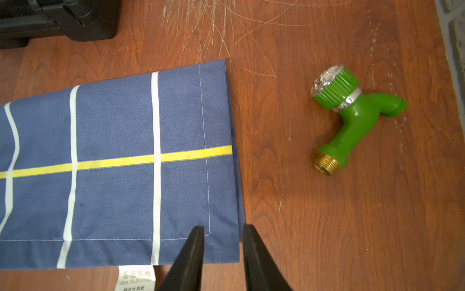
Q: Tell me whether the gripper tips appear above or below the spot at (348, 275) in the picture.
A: above
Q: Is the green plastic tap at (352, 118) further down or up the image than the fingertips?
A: up
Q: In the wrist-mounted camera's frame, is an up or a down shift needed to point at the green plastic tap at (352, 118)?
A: up
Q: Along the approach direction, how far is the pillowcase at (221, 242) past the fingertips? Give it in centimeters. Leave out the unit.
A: 5.0
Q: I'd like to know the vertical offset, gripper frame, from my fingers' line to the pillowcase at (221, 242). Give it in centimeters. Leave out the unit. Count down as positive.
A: 7.9
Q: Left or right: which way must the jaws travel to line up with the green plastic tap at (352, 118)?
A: right
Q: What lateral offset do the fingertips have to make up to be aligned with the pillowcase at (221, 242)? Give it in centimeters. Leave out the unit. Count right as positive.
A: -0.6
